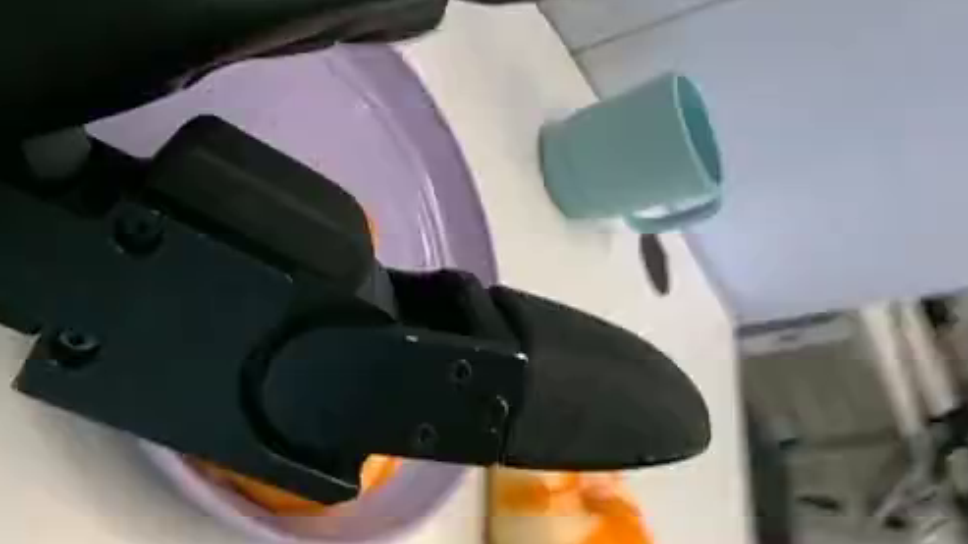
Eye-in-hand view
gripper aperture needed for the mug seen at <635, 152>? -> About 10.8 centimeters.
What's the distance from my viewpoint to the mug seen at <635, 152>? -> I'd estimate 44.2 centimeters.
